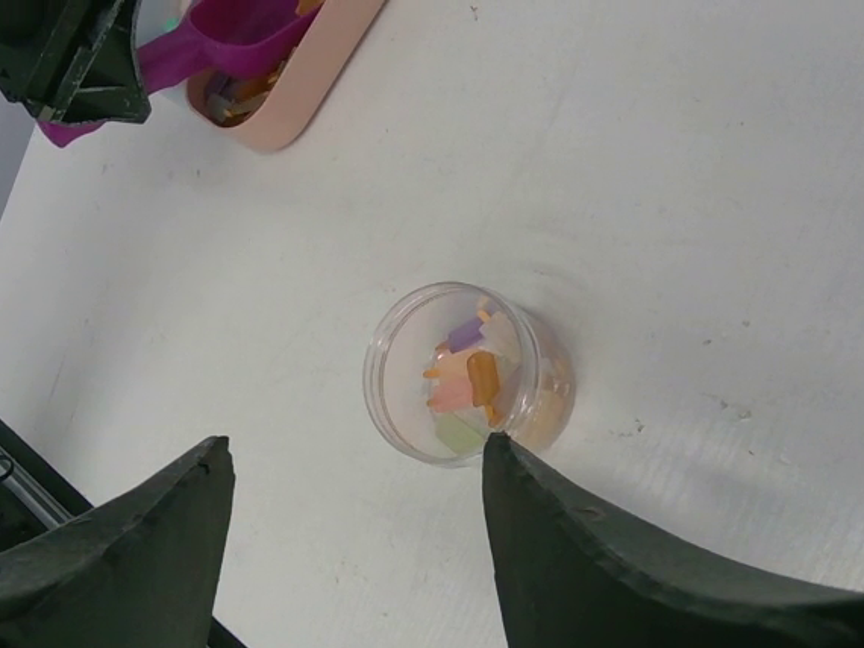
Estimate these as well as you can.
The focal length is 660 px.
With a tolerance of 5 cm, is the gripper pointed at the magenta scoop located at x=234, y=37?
nope
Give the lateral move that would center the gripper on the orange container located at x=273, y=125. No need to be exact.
Maybe 6 cm left.
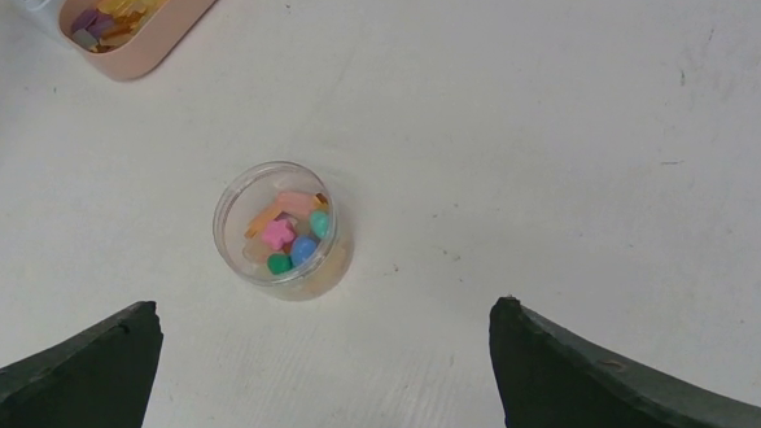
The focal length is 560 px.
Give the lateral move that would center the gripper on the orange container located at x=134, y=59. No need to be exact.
Maybe 17 cm left.
